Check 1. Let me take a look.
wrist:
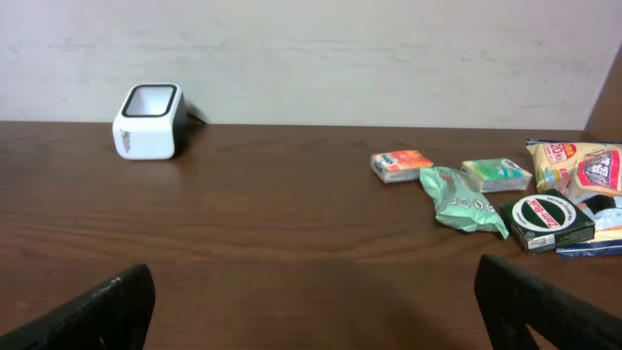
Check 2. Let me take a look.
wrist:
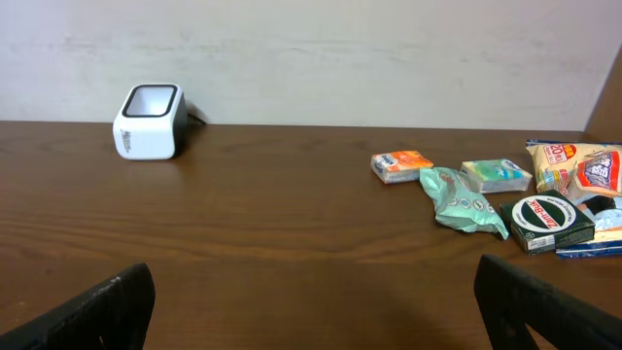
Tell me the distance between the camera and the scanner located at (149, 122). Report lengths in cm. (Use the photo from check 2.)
44.9 cm
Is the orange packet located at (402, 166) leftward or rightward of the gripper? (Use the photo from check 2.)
right
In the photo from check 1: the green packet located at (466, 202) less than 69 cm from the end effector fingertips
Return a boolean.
true
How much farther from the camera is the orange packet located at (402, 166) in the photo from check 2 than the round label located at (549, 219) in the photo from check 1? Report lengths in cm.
10.5 cm
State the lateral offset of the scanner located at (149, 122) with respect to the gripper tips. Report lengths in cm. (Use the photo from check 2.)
23.0 cm to the left
